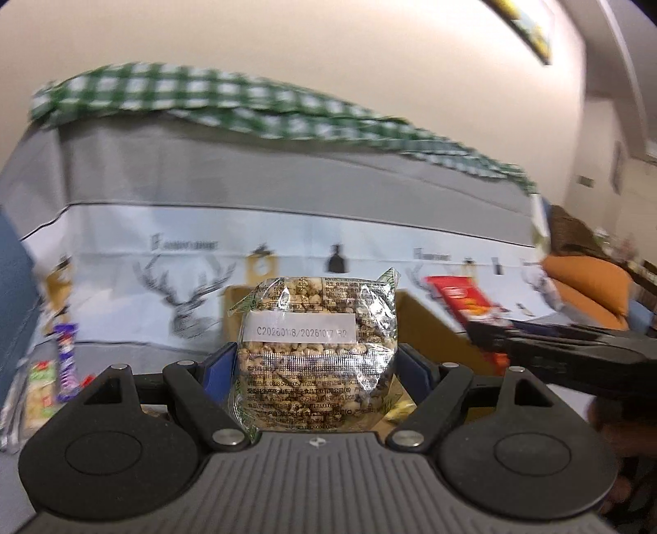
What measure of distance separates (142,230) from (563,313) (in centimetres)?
136.0

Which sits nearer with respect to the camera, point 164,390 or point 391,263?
point 164,390

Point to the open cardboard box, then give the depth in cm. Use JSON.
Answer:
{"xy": [427, 328], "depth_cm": 42.3}

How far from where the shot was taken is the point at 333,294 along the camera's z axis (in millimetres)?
143

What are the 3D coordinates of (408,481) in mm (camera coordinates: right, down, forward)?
(17, 40, 47)

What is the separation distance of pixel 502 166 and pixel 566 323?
2.040 feet

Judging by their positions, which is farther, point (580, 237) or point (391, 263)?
point (580, 237)

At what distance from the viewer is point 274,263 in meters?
0.606

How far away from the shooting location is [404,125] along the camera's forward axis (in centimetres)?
70.2

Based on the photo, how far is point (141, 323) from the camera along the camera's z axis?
429 millimetres

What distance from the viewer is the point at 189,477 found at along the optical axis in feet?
0.150

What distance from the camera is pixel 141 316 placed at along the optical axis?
0.446 metres

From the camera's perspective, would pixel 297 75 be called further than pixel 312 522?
Yes

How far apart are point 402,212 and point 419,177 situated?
113mm

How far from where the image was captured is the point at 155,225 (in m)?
0.493

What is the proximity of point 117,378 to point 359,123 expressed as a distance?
2.295 ft

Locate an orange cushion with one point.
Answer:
(587, 287)

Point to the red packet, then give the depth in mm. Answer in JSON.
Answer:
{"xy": [460, 300], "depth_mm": 236}

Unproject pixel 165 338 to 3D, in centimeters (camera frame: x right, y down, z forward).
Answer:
(-23.3, 9.5, 41.2)

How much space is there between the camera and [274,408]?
0.396 ft
